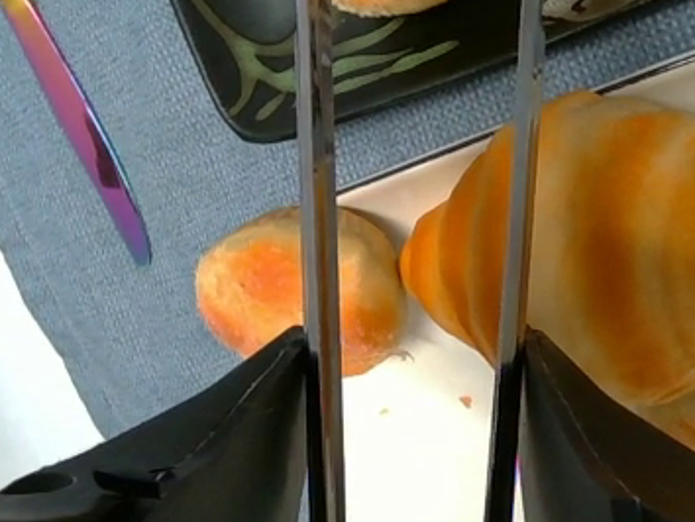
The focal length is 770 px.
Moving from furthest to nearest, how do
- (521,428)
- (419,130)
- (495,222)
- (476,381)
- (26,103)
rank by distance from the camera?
(26,103)
(476,381)
(419,130)
(495,222)
(521,428)

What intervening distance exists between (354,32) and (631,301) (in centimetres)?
12.9

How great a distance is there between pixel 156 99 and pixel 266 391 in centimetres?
22.0

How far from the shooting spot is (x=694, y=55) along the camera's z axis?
7.27 inches

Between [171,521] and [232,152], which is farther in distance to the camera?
[232,152]

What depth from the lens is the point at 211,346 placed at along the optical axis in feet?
1.10

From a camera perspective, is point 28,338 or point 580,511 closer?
point 580,511

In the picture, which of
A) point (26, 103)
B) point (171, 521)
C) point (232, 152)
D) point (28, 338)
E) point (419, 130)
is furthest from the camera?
point (28, 338)

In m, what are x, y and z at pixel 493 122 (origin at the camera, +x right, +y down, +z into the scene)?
(0.046, -0.043, 0.236)

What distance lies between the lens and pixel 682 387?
0.567 feet

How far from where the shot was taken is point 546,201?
171mm

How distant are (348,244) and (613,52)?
9.5 cm

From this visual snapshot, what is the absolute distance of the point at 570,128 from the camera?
0.18m

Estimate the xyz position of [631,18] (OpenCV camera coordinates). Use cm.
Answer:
(7.8, -6.7, 20.2)

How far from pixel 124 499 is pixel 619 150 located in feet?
0.43

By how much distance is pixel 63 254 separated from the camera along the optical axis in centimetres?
36.2

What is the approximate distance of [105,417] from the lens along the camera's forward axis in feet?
1.28

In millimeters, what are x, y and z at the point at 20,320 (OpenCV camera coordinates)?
(-158, 29, 398)

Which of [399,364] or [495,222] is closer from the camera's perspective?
[495,222]

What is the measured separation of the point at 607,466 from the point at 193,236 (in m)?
0.26

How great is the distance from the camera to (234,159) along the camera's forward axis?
0.975ft

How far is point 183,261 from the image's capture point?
0.33m

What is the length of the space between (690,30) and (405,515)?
200 mm
